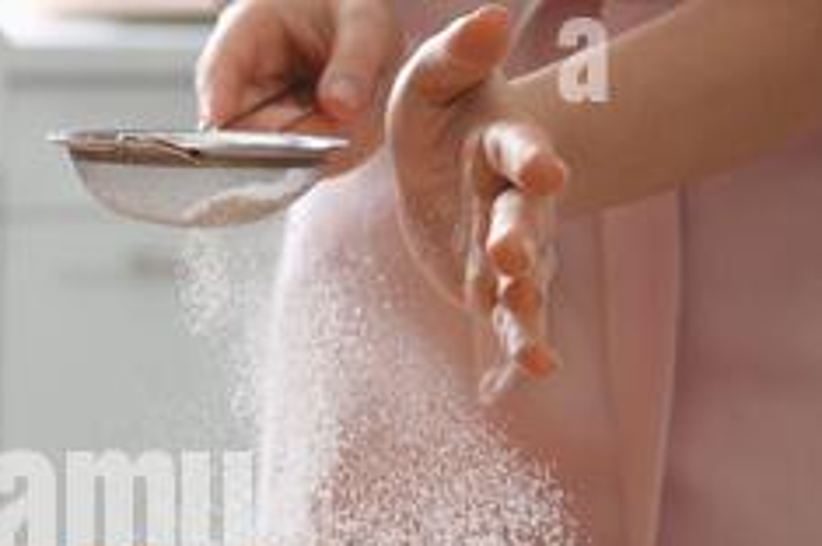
Q1. camera to the metal sieve distance pls
A1. Around 151 cm

Q2. camera to pixel [529, 250] distance pls
A2. Around 132 cm

Q3. camera to pixel [662, 36] distance pls
A3. Around 152 cm

Q4. camera to pixel [757, 498] distance pls
A4. Around 169 cm

Q5. camera to pixel [330, 316] distance pls
A5. Around 176 cm

Q6. How far off is pixel [330, 316] from the metal sieve seen at [197, 173]?
A6. Around 26 cm

